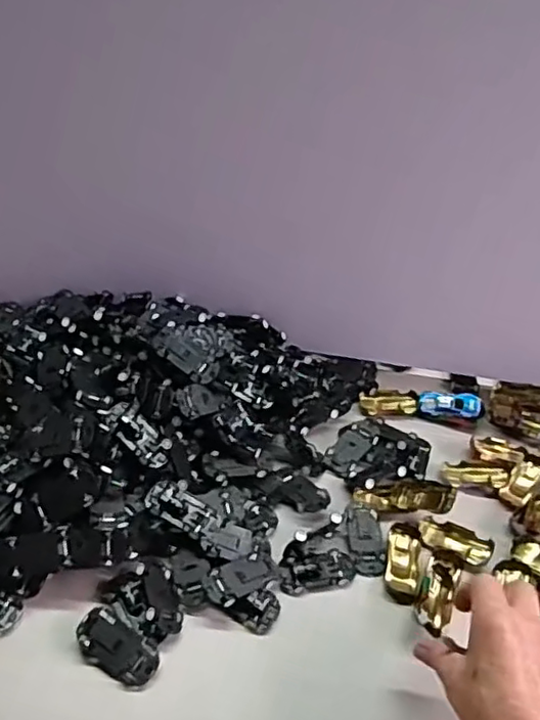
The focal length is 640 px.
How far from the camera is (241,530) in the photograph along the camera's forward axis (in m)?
0.534

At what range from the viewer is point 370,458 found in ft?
2.033

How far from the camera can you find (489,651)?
390mm

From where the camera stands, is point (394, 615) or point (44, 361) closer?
point (394, 615)

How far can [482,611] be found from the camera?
41.4cm

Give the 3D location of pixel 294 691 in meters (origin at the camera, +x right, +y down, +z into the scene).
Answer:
(0.018, 0.243, 0.461)

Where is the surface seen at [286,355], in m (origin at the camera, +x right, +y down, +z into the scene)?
(0.018, -0.004, 0.679)

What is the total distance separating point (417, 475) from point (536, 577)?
135 mm

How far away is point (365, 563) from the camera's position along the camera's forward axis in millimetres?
539

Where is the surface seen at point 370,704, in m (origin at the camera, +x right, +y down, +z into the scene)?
(0.073, 0.250, 0.460)

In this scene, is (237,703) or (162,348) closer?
(237,703)

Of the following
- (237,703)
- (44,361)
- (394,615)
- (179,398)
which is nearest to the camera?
(237,703)

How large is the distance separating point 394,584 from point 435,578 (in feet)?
0.116

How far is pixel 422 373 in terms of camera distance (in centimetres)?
75.1

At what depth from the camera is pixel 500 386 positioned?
0.731 metres

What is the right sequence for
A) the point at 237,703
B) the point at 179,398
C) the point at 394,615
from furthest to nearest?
the point at 179,398
the point at 394,615
the point at 237,703

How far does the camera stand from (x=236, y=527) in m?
0.532

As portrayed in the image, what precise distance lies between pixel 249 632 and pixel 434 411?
312 mm

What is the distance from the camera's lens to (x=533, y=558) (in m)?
0.546

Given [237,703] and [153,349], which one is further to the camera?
[153,349]

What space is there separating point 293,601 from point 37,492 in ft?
0.728

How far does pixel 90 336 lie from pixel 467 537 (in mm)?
397

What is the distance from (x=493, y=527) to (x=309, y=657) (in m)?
0.228
